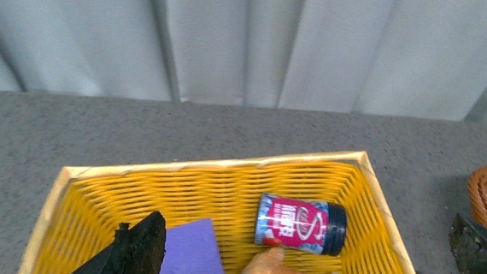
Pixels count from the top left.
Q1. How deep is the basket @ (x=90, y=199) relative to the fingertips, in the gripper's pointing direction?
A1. 7 in

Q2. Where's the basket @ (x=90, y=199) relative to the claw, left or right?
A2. Left

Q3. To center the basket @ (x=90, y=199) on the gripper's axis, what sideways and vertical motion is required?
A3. Left by 7 in, down by 4 in

